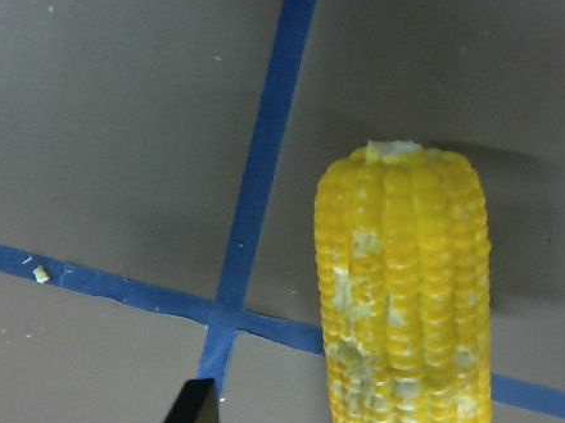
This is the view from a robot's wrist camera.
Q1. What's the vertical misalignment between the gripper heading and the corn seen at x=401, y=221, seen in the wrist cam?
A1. 4.7 centimetres up.

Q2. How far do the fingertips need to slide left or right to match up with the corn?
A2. I'd say 0.1 centimetres right.

